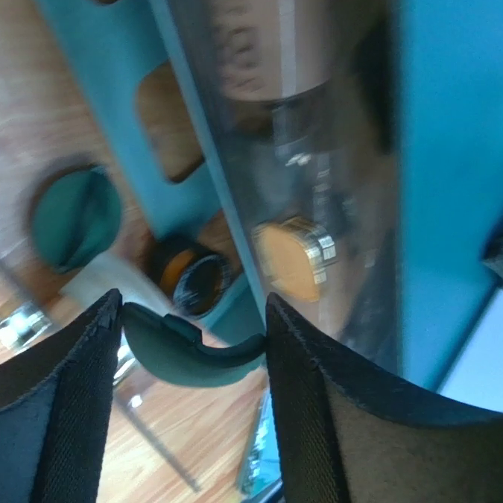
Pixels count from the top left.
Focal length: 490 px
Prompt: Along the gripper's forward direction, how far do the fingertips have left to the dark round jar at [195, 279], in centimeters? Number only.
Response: 8.8

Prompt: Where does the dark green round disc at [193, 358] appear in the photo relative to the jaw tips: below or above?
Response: below

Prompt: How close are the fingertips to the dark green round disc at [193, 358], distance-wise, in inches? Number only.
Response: 0.7

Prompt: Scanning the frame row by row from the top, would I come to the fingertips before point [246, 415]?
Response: yes

